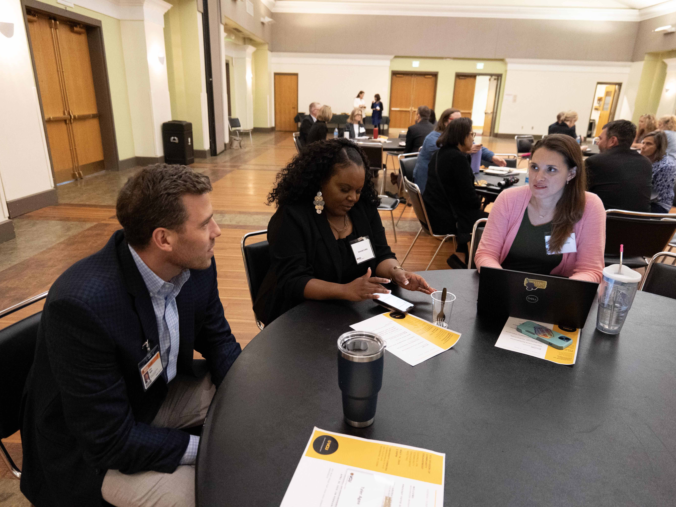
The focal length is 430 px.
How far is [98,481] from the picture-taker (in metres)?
1.07

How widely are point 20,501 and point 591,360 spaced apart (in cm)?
200

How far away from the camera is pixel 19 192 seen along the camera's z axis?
16.3 ft

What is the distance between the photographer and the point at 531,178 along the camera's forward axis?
198 centimetres

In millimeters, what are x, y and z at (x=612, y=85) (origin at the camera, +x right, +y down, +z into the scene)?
(10101, -6207, 15913)

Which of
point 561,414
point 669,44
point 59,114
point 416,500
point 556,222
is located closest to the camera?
point 416,500

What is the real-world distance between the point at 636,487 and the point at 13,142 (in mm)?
6017

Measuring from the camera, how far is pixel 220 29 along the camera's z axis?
32.1ft

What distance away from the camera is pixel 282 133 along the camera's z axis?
53.4 ft

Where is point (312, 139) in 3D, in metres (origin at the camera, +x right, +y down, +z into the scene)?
(-0.40, -1.77, 6.67)

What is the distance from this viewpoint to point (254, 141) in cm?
1349

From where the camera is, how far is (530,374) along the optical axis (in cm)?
112

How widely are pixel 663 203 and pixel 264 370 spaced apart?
4.36m

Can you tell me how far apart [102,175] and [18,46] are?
2853 mm

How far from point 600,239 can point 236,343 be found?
5.17ft

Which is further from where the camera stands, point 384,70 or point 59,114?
point 384,70

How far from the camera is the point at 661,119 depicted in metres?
6.09

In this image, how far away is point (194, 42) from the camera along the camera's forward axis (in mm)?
8611

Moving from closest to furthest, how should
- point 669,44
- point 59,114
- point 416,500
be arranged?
point 416,500 < point 59,114 < point 669,44

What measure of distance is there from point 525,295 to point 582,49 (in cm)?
1709

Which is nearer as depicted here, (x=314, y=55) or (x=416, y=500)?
(x=416, y=500)

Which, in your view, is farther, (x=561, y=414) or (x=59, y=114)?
(x=59, y=114)

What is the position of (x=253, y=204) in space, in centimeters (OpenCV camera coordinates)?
(-118, -68, 595)
